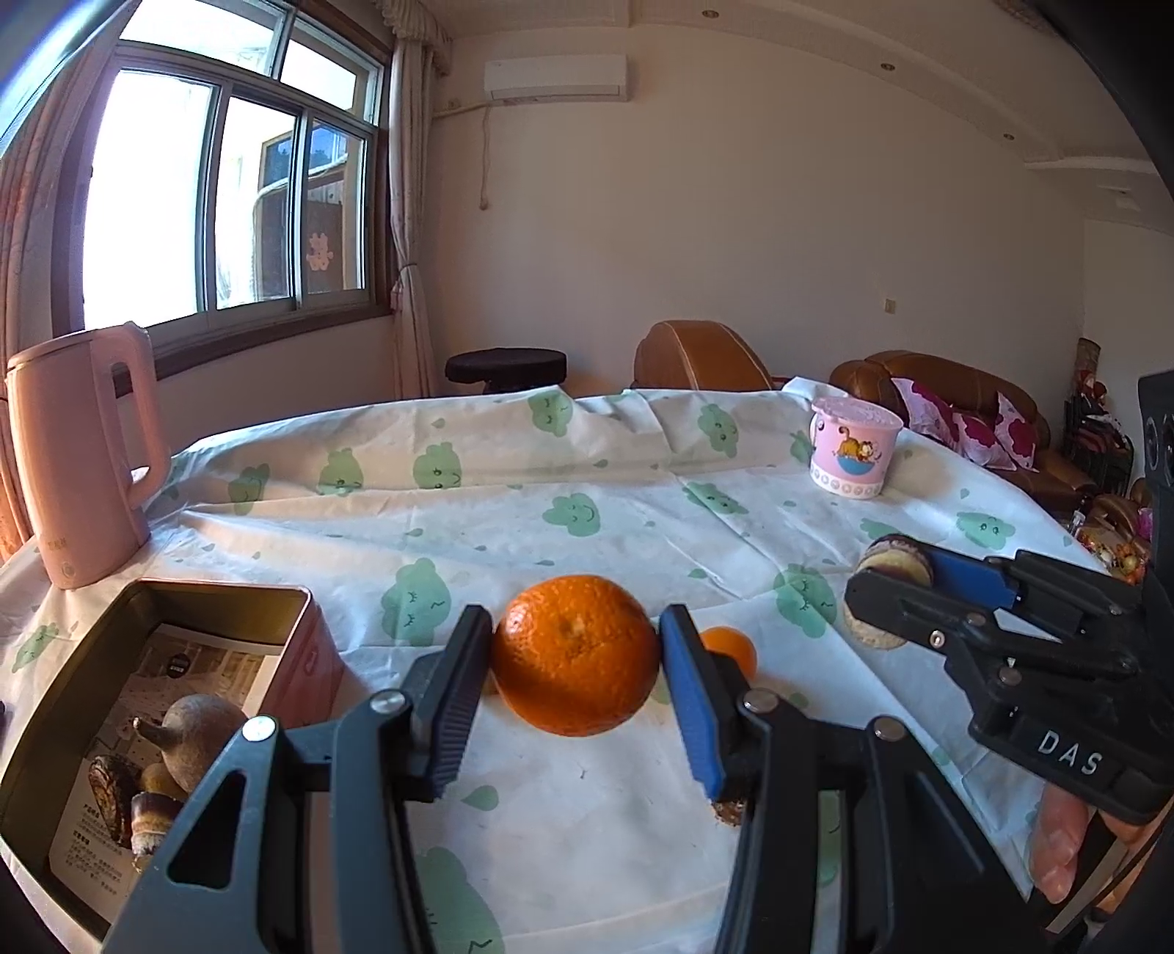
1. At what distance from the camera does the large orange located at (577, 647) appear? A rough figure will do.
Estimated at 10 cm.
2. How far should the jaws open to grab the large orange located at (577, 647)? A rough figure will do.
Probably around 4 cm.
